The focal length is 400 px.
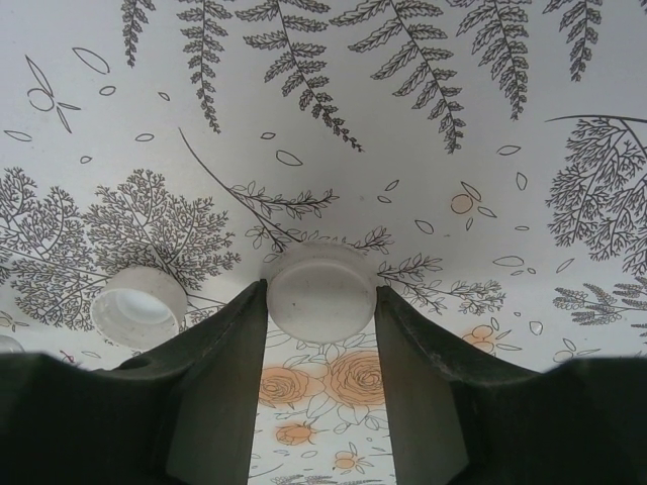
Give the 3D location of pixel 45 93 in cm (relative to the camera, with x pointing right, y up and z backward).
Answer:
(-8.0, 4.2, -11.3)

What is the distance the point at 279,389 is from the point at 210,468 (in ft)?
0.355

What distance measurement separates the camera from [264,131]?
0.119 m

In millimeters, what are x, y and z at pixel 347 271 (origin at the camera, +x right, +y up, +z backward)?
(7, -10, -134)

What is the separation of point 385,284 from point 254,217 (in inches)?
2.16

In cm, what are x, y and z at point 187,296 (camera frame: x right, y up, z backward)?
(-5.3, -2.2, -15.3)

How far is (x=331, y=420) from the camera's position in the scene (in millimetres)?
197

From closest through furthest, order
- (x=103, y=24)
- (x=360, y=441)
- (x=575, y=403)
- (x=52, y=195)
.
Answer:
(x=575, y=403) → (x=103, y=24) → (x=52, y=195) → (x=360, y=441)

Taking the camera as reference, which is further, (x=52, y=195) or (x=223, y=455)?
(x=52, y=195)

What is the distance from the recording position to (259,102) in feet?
0.374

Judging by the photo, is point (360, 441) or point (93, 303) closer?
point (93, 303)

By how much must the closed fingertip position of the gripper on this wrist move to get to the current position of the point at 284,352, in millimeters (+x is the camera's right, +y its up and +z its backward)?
(-16, -28, -21)

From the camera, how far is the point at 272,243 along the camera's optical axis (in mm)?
140

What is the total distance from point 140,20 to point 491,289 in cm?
14.4

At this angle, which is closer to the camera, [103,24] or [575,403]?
[575,403]

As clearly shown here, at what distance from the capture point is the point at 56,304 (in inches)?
6.14

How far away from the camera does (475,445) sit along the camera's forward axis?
5.7 cm

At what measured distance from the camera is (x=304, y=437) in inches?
8.06

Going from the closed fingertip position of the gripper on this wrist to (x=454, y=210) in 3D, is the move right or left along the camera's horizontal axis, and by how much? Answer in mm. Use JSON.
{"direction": "right", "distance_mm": 45}

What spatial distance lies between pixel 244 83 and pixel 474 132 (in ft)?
0.226

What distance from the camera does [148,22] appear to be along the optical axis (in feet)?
0.339

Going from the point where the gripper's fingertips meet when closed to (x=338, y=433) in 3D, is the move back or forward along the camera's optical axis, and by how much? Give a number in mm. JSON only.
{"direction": "forward", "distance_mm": 54}

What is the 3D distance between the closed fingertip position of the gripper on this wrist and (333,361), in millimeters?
41

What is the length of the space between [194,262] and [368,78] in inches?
3.42

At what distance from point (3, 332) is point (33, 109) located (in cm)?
10.4

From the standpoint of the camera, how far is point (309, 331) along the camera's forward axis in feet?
0.469

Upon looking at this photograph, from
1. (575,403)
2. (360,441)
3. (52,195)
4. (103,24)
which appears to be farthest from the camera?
(360,441)
